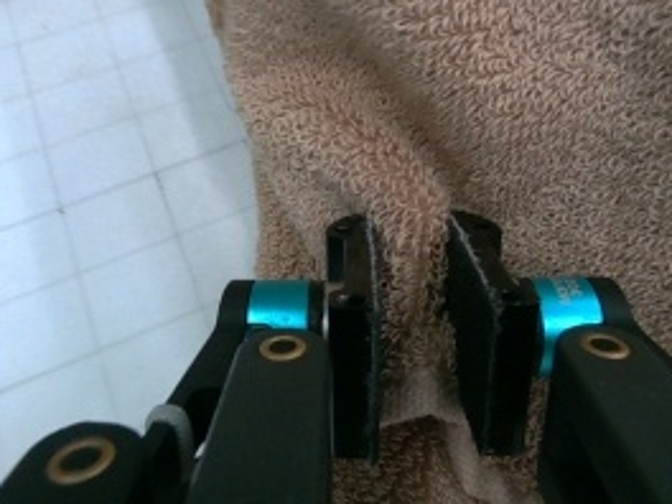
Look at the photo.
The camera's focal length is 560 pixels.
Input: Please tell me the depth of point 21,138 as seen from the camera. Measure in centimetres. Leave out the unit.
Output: 14.4
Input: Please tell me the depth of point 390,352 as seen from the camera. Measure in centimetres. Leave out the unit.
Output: 9.5
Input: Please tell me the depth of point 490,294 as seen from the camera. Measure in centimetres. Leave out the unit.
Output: 7.9
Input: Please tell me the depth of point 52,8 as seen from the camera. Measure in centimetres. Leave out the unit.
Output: 16.3
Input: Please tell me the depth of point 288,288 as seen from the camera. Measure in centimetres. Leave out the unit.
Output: 8.3
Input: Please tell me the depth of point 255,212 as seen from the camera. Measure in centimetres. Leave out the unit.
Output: 12.7
